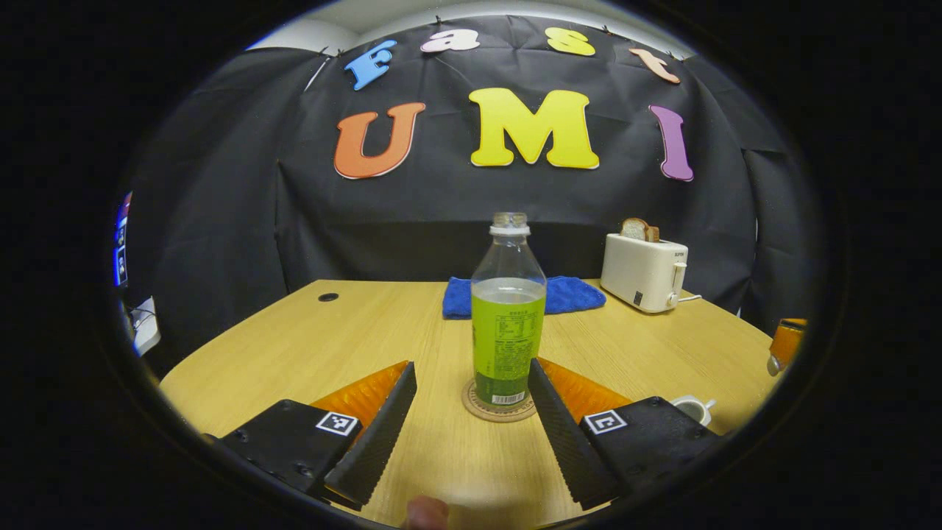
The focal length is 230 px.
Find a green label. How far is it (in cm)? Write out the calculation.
Location: (505, 322)
Opposite edges: (473, 338), (540, 338)
Size in the image = 540 − 473 = 67 px
Actual size ≈ 4.8 cm
Distance = focal length × actual size ÷ size in the image = 230 × 4.8 ÷ 67 = 16.5 cm
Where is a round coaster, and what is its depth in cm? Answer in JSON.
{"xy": [479, 409], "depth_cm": 17.6}
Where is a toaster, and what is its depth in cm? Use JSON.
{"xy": [642, 263], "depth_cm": 34.8}
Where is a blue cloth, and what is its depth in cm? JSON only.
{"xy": [574, 295], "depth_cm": 41.9}
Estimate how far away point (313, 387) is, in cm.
18.7
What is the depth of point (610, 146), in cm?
45.0
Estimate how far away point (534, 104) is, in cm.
45.1
